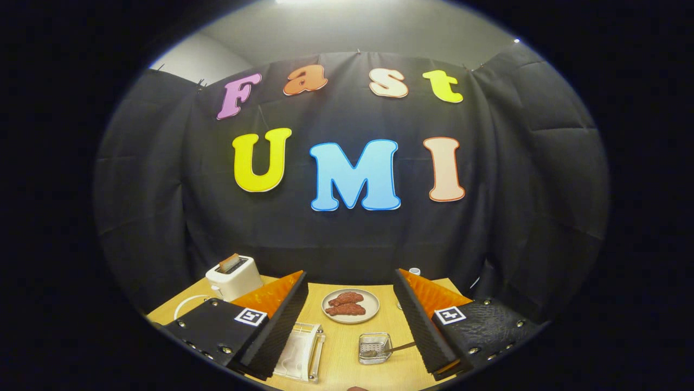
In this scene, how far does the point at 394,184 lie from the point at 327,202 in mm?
258

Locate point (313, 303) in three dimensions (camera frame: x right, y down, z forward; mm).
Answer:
(-141, 414, 531)

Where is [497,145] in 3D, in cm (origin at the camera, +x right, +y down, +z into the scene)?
(66.5, -30.1, 56.8)

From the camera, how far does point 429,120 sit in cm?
60.5

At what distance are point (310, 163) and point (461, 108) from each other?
73.7cm

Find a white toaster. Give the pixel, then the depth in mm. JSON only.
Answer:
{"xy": [235, 277], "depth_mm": 439}

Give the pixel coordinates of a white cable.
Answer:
(180, 304)

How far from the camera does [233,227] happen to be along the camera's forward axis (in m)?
0.676

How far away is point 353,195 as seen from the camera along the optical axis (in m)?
0.648

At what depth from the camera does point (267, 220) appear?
0.669m

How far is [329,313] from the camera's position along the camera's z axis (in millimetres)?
460

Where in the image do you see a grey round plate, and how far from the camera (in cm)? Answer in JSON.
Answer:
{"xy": [368, 315], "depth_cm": 45.7}

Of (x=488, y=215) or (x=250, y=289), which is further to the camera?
(x=488, y=215)

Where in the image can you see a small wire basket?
(375, 347)

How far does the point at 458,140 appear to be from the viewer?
0.606m

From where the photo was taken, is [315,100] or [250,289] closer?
[250,289]

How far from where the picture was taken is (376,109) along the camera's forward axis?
2.003 ft

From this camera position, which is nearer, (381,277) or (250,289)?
(250,289)

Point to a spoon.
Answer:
[404, 346]

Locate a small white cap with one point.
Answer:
[415,270]

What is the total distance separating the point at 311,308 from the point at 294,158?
0.635 metres

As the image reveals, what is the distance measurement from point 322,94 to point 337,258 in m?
0.781

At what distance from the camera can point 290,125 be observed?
2.055 feet
